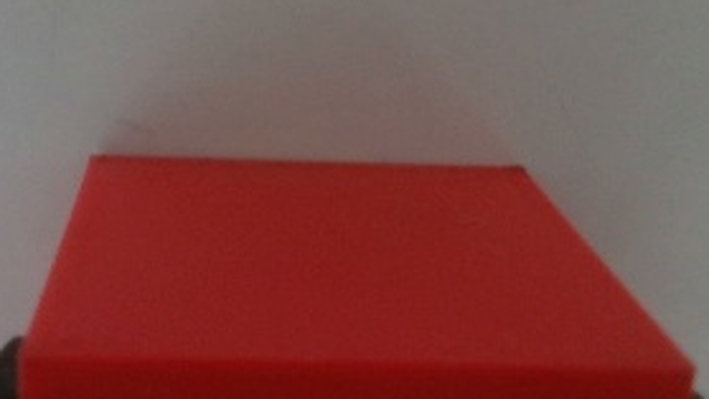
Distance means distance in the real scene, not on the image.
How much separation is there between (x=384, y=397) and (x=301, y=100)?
0.159 feet

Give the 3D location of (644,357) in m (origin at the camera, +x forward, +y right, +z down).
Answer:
(0.097, 0.023, 0.013)

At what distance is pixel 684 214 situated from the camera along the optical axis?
0.464 ft

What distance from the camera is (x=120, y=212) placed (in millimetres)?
116

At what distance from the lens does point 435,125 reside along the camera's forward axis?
0.13 meters

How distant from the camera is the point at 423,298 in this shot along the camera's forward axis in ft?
0.34

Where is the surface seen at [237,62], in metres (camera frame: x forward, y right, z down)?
(0.127, -0.013, -0.015)

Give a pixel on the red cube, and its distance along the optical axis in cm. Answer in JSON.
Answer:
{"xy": [344, 362], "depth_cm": 9.0}

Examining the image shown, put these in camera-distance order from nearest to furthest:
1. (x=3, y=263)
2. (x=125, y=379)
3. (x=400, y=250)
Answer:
(x=125, y=379), (x=400, y=250), (x=3, y=263)

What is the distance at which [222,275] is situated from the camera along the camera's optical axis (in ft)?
0.34

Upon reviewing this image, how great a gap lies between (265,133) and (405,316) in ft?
0.13

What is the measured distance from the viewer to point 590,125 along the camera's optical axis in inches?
5.35

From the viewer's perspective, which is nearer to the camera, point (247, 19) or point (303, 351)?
point (303, 351)

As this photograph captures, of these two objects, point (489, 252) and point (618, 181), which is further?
point (618, 181)

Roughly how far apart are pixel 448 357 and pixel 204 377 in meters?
0.02

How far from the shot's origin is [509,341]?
96 mm

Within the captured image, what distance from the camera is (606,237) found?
0.14 meters

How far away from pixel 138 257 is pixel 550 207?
0.05 meters
